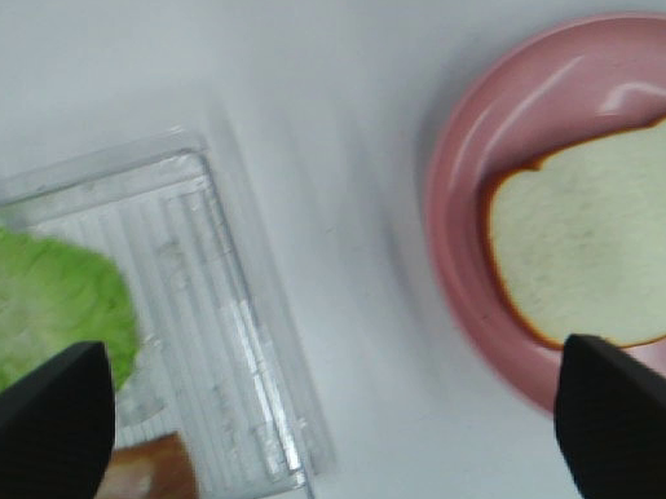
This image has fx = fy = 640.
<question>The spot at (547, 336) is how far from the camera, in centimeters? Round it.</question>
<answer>approx. 31 cm</answer>
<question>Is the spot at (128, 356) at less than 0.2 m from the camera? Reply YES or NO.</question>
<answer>NO</answer>
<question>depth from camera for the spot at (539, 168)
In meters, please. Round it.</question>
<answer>approx. 0.31 m</answer>
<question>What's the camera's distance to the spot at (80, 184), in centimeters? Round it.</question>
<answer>approx. 34 cm</answer>
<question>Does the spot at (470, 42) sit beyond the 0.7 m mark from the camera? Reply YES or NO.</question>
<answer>NO</answer>
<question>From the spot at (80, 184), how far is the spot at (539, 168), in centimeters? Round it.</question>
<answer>approx. 24 cm</answer>
